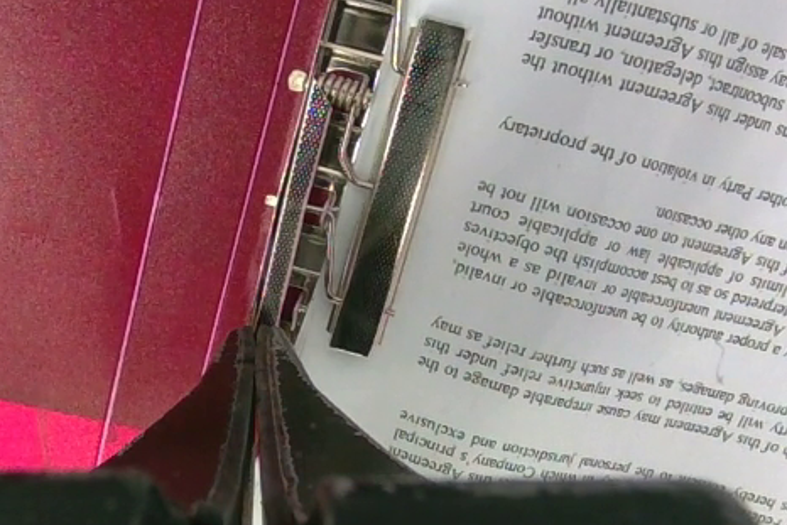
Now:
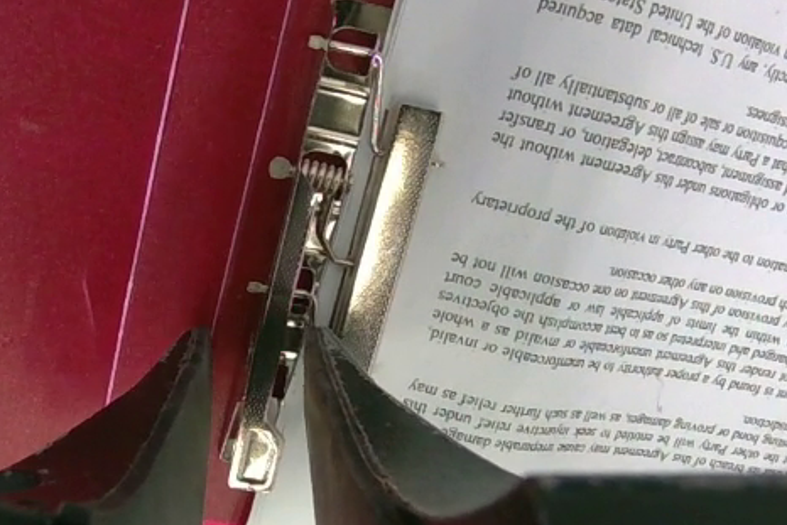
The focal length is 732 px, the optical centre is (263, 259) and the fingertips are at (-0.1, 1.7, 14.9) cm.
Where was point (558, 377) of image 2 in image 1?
[596, 326]
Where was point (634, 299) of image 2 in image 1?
[685, 247]
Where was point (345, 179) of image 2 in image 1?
[367, 97]
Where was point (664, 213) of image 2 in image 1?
[720, 151]
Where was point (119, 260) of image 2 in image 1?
[146, 168]
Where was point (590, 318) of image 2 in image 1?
[633, 262]
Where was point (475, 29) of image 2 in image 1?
out of view
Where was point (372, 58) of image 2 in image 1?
out of view
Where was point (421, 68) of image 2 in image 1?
out of view
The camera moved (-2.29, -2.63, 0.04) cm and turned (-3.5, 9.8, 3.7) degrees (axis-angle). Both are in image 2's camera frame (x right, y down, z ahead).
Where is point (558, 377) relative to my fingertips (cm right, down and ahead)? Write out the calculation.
In image 1: (596, 326)
Lens distortion: small
With the camera's turn undone = (596, 326) rotated by (3.5, -9.8, -3.7) degrees = (456, 262)
Parallax in y = 262 - 377 = -115 px
Pixels from centre = 262 - 259 = 3 px
Depth = (focal length * move down - pixels from centre * move ahead) / parallax = (732 * (-2.63) - 3 * 0.04) / (-115) = (-1925.16 - 0.12) / (-115) = -1925.28 / (-115) = 16.7 cm
Right of the camera = (x - centre x) * depth / focal length = (558 - 263) * 16.7 / 732 = 6.7 cm
Down from the camera = (y - centre y) * depth / focal length = (377 - 259) * 16.7 / 732 = 2.7 cm
From the fingertips = (right, down, depth) - fingertips = (6.7, 2.7, 16.7) - (-0.1, 1.7, 14.9) = (6.8, 1.0, 1.8) cm
If I closed now, would that point be between the fingertips? no
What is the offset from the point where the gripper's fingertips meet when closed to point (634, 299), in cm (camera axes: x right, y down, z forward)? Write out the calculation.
In image 1: (685, 247)
Lens distortion: small
With the camera's turn undone = (685, 247) rotated by (3.5, -9.8, -3.7) degrees = (530, 183)
Parallax in y = 183 - 299 = -116 px
Pixels from centre = 183 - 259 = -76 px
Depth = (focal length * move down - pixels from centre * move ahead) / parallax = (732 * (-2.63) - (-76) * 0.04) / (-116) = (-1925.16 - (-3.04)) / (-116) = -1922.12 / (-116) = 16.6 cm
Right of the camera = (x - centre x) * depth / focal length = (634 - 263) * 16.6 / 732 = 8.4 cm
Down from the camera = (y - centre y) * depth / focal length = (299 - 259) * 16.6 / 732 = 0.9 cm
From the fingertips = (right, down, depth) - fingertips = (8.4, 0.9, 16.6) - (-0.1, 1.7, 14.9) = (8.5, -0.8, 1.7) cm
If I closed now, would that point be between the fingertips? no
